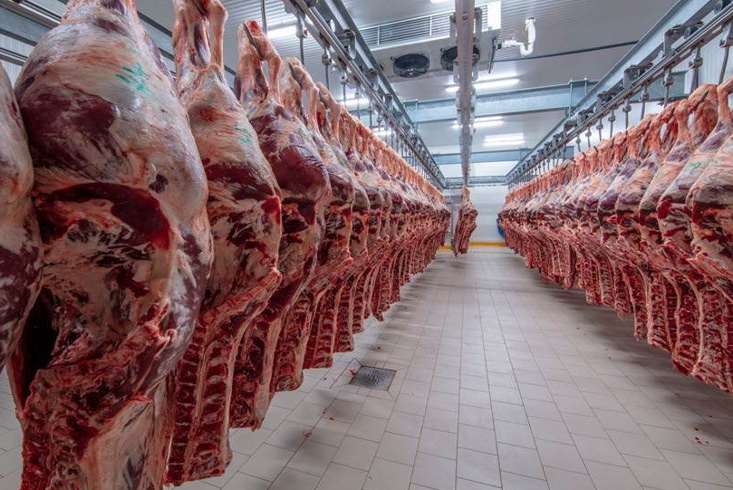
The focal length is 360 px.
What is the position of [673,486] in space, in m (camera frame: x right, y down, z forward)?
(1.62, 1.27, 2.01)

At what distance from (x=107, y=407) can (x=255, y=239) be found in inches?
20.8

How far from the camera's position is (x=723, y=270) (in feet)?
5.30

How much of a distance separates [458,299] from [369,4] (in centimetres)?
463

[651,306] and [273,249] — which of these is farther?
[651,306]

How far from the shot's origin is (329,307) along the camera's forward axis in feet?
7.27

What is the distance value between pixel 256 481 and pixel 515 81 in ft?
24.4

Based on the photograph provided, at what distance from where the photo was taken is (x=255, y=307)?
3.87 ft

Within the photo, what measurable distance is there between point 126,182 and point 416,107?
7.51 m

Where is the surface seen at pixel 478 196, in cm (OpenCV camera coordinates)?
(557, -246, 1796)

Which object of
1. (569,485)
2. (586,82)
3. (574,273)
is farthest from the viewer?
(586,82)

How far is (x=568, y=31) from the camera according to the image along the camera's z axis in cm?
504

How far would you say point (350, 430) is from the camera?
250 cm

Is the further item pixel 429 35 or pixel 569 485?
pixel 429 35

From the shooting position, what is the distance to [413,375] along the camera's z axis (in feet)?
10.9

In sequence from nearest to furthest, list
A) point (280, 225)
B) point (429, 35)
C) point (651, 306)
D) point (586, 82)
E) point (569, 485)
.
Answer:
point (280, 225) → point (569, 485) → point (651, 306) → point (429, 35) → point (586, 82)

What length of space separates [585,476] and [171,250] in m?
2.43

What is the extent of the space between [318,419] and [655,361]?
327 centimetres

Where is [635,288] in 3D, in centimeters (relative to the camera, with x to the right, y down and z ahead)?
(225, 35, 307)

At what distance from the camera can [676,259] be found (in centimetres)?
198

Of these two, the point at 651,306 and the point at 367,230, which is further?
the point at 651,306

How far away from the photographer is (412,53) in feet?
14.4

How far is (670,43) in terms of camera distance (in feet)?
9.28
